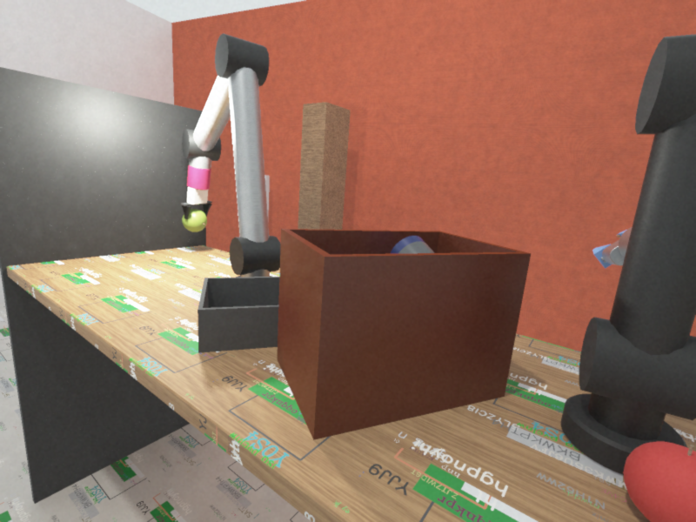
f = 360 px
The Euclidean distance from the surface at 59,163 to the surface at 601,52 measures 280 cm.
Comparing how far the surface at 646,432 and the surface at 585,83 are from the camera, the nearer is the surface at 646,432.
In terms of distance to the camera, between the surface at 254,270 and the surface at 324,221 the larger belongs to the surface at 324,221.
Looking at the surface at 59,163 and the surface at 601,52, the camera sits closer to the surface at 59,163.
From where the picture was taken, the surface at 329,341 is about 40 cm away.
